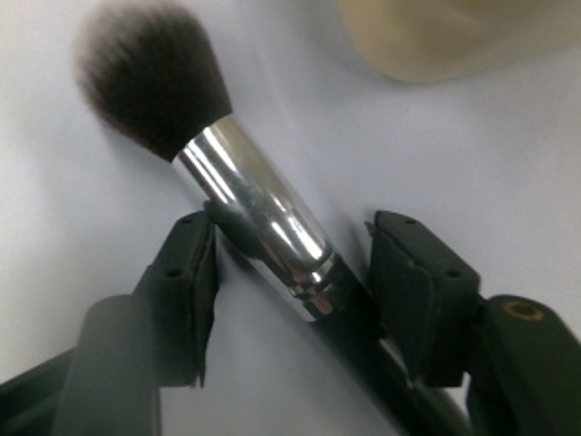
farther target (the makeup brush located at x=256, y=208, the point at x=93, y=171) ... The point at x=93, y=171
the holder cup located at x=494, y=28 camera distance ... 7.1 centimetres
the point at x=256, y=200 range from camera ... 8.0 centimetres
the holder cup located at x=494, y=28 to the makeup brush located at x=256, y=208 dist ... 5.3 centimetres
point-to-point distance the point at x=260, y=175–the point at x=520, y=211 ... 7.5 centimetres
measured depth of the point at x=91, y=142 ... 10.3 centimetres
